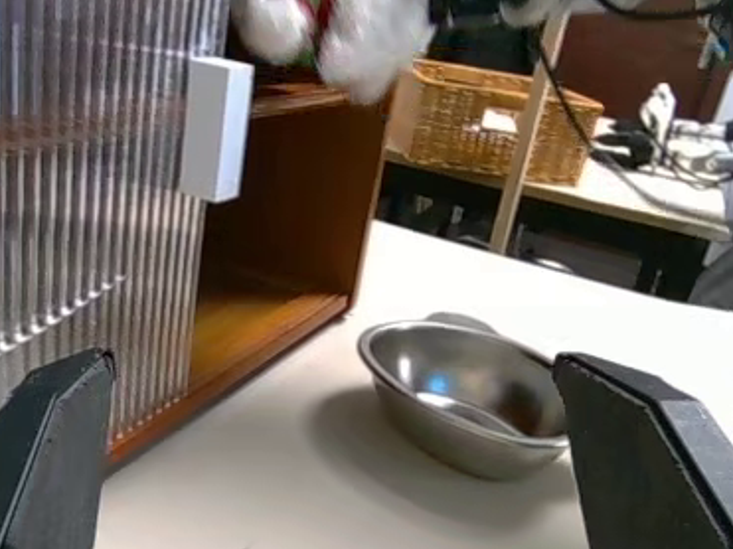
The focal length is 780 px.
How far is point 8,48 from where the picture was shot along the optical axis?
0.249 m

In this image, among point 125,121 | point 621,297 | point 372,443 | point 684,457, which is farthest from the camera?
point 621,297

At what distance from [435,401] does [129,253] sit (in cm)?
22.1

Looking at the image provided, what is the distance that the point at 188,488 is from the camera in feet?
1.113

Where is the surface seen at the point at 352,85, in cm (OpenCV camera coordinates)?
(-0.9, -10.3, 43.7)

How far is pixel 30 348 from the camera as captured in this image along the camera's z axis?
0.287 meters

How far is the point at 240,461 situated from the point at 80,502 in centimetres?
29.2

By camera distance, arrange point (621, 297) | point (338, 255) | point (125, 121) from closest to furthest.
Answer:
point (125, 121) → point (338, 255) → point (621, 297)

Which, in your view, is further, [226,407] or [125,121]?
[226,407]

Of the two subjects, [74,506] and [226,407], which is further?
[226,407]

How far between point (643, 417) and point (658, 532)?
0.49 inches

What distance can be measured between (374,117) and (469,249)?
0.339m

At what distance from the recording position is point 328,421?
16.88 inches

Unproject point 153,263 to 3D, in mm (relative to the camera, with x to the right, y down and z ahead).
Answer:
(-98, -5, 350)

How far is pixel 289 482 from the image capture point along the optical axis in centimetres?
36.2

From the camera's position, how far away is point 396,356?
0.467 m

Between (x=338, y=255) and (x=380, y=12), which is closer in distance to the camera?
(x=380, y=12)

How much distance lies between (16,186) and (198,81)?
9.6cm

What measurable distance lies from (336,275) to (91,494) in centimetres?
48.8

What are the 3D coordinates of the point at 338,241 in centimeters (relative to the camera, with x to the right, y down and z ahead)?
(-2.1, -2.3, 57.3)

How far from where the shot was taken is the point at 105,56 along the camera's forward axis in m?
0.292

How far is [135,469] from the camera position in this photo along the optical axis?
346 millimetres

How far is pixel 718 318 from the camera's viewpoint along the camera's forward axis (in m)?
0.764
